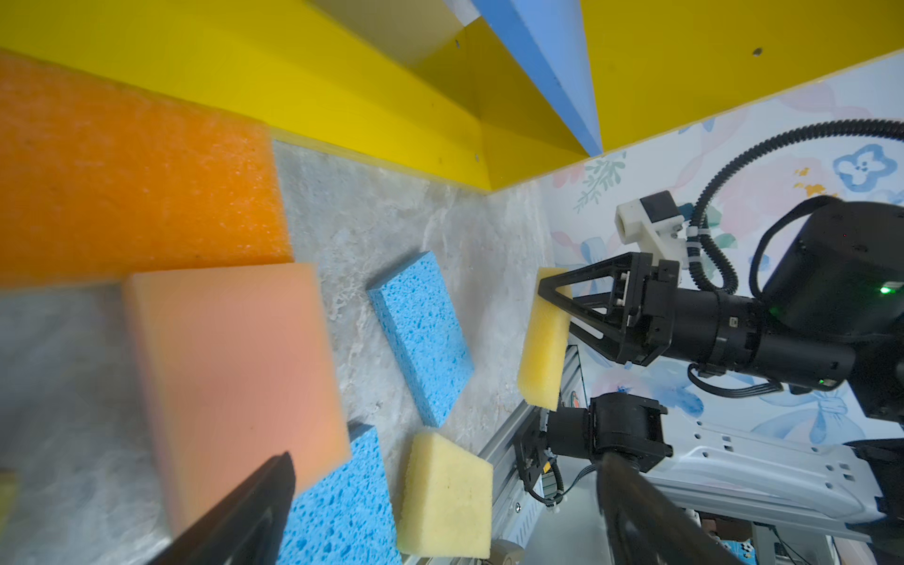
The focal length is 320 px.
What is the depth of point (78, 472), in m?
0.111
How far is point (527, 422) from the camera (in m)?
0.421
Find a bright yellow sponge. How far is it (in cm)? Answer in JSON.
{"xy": [547, 328], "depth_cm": 28.4}
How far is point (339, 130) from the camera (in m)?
0.213
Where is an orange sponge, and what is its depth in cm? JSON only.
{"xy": [139, 177], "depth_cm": 11.9}
